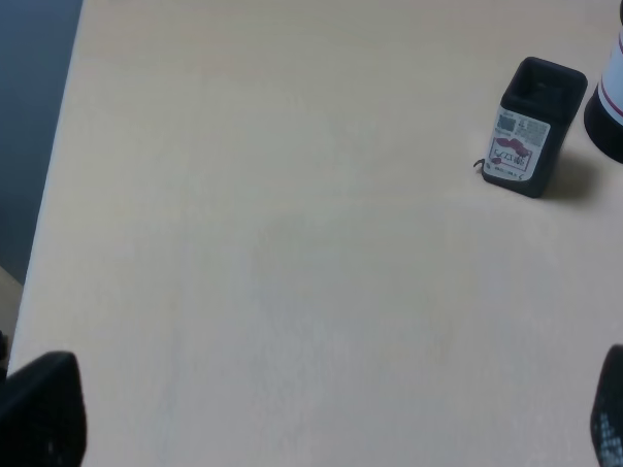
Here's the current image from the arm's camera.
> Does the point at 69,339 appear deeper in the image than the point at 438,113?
No
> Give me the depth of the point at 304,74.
Around 49.6 centimeters
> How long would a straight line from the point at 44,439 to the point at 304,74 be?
Around 43.2 centimeters
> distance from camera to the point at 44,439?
Around 9.4 centimeters
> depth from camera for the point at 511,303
Around 38.0 centimeters
